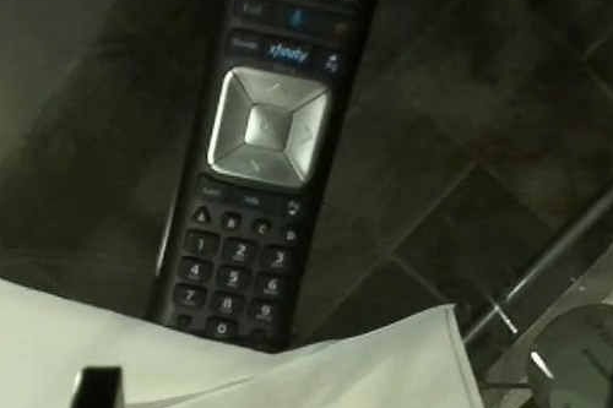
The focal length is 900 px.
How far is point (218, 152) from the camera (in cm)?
28.3
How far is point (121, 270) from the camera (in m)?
0.325
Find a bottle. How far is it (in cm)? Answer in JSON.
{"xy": [575, 371], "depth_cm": 31.3}
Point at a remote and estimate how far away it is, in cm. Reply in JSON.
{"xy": [285, 59], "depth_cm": 26.9}
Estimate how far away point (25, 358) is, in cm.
33.8
